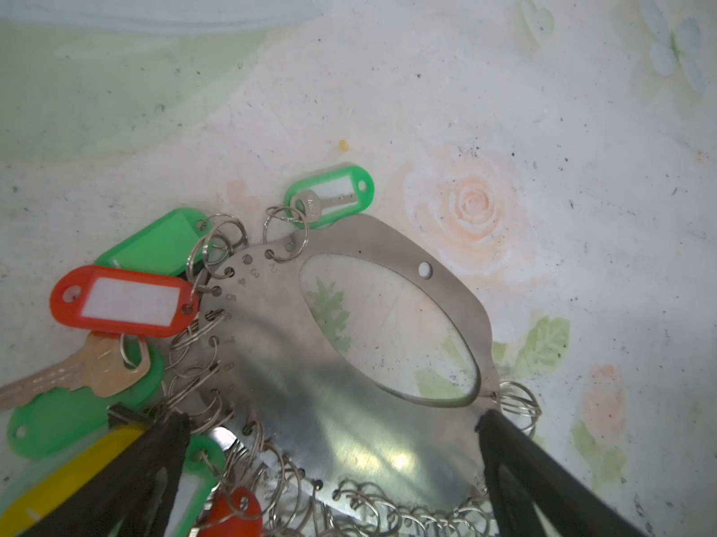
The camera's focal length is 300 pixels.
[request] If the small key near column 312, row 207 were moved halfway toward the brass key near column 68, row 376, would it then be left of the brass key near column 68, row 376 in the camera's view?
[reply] No
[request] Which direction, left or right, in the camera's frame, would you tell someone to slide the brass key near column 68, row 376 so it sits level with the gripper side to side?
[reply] Right
